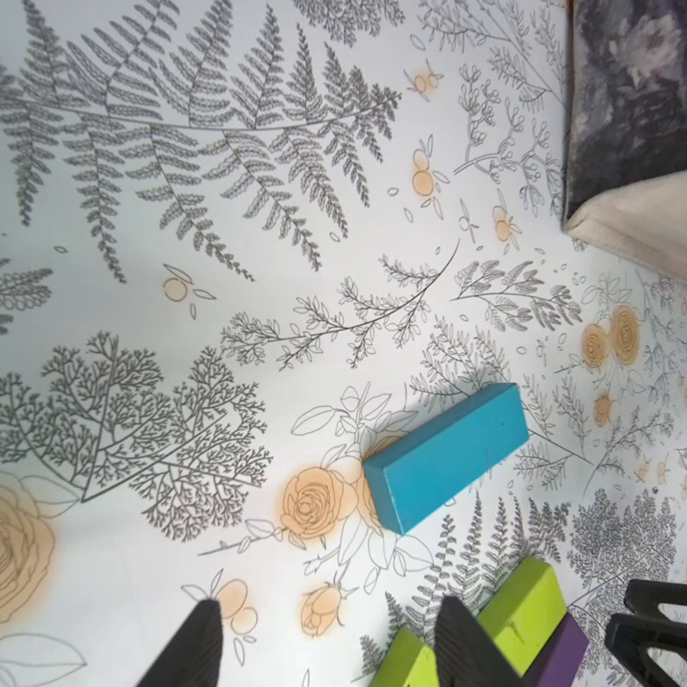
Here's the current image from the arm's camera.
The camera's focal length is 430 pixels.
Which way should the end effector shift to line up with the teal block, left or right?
My answer: right.
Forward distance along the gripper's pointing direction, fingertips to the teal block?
Close to 8.7 cm.
